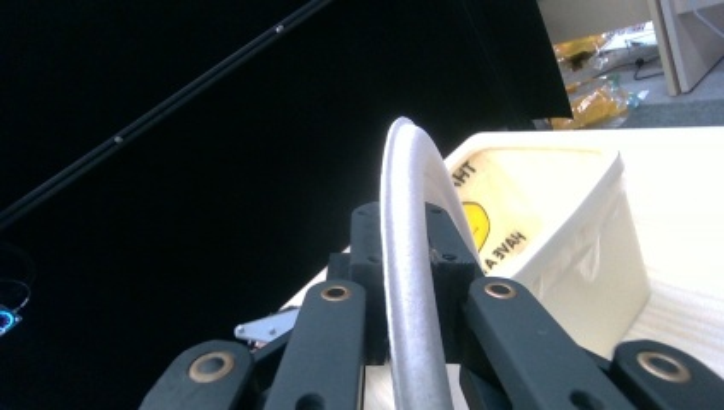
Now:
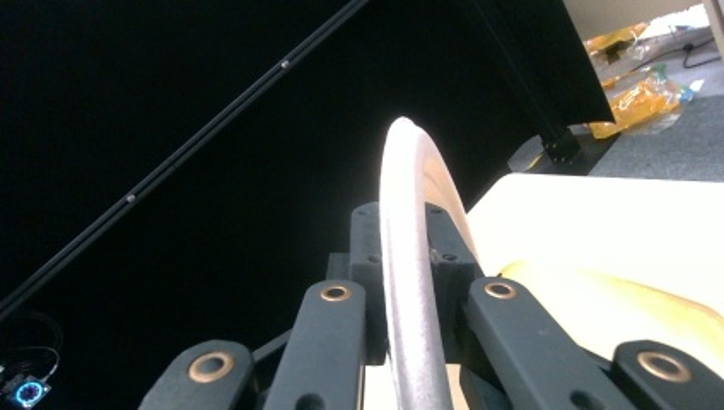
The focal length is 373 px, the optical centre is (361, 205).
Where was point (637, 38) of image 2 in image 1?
[599, 50]
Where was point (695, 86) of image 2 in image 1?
[642, 95]
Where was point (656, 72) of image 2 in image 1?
[611, 81]
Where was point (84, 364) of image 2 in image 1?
[56, 301]
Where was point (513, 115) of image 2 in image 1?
[484, 105]
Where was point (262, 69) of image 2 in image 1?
[256, 30]
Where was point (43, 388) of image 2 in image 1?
[14, 318]
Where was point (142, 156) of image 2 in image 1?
[133, 100]
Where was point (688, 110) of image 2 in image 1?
[634, 115]
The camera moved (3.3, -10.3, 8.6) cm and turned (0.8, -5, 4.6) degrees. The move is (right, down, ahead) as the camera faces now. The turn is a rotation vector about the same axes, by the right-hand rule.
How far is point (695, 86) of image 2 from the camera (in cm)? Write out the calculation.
Match in image 1: (642, 95)
Lens distortion: small
With the camera's turn undone = (642, 95) rotated by (-0.8, 5, -4.6) degrees = (685, 68)
Disparity in y = 68 - 86 = -18 px
Pixels from centre = 68 - 205 = -137 px
Depth = (focal length × move down - pixels from centre × move ahead) / disparity = (373 × (-10.3) - (-137) × 8.6) / (-18) = (-3841.9 - (-1178.2)) / (-18) = -2663.7 / (-18) = 148.0 cm
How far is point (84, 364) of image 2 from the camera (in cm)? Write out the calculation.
Match in image 1: (56, 301)
Lens distortion: small
With the camera's turn undone = (56, 301) rotated by (-0.8, 5, -4.6) degrees = (114, 322)
Disparity in y = 322 - 364 = -42 px
Pixels from centre = 322 - 205 = 117 px
Depth = (focal length × move down - pixels from centre × move ahead) / disparity = (373 × (-10.3) - 117 × 8.6) / (-42) = (-3841.9 - 1006.2) / (-42) = -4848.1 / (-42) = 115.4 cm
